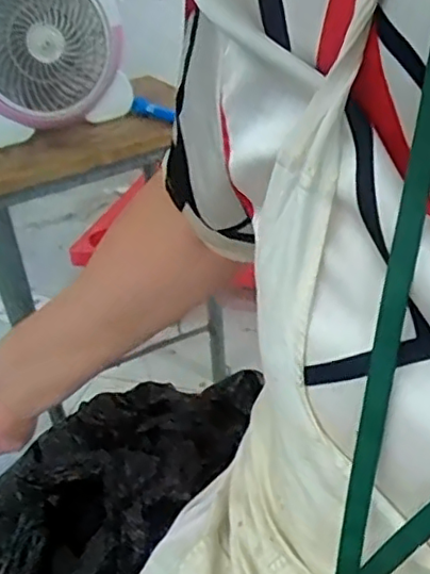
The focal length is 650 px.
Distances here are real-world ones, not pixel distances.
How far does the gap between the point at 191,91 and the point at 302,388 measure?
0.534 ft

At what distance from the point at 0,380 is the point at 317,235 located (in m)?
0.343

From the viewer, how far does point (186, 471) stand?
719 millimetres

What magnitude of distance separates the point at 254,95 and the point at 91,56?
0.774m

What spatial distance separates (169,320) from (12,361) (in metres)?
0.123

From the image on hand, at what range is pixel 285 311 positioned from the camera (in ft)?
0.827

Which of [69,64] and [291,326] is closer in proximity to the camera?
[291,326]

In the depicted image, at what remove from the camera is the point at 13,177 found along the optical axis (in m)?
0.877

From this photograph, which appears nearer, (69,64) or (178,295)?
(178,295)

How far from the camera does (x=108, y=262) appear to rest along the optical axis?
49.8 centimetres

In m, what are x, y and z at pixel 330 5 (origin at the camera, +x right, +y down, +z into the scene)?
(0.038, -0.092, 0.216)

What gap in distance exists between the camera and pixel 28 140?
0.960 metres

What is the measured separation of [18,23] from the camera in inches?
36.04

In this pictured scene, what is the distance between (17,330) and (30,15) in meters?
0.553

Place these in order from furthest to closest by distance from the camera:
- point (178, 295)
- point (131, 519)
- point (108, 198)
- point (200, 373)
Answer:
point (108, 198) → point (200, 373) → point (131, 519) → point (178, 295)

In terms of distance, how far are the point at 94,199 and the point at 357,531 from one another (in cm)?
169.1

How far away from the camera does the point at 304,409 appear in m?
0.261

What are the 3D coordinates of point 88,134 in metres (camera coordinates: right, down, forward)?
(-0.186, -0.225, 0.985)

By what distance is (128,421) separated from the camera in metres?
0.919

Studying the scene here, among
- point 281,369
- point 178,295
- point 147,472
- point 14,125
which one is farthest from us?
point 14,125

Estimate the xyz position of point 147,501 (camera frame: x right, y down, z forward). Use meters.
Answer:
(-0.069, 0.220, 0.664)

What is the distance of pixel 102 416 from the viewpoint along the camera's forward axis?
894mm
